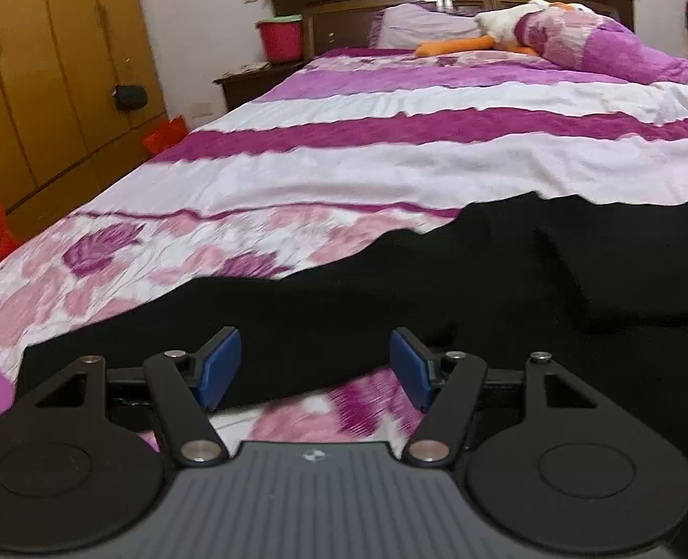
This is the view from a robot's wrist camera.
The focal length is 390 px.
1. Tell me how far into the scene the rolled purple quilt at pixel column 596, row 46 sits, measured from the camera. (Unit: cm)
78.3
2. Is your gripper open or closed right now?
Open
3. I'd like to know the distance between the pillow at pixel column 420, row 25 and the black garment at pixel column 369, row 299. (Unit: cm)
181.6
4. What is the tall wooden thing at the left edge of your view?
A wardrobe
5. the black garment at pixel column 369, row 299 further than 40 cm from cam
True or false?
False.
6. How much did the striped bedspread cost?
I can't tell what the bedspread cost from this photo.
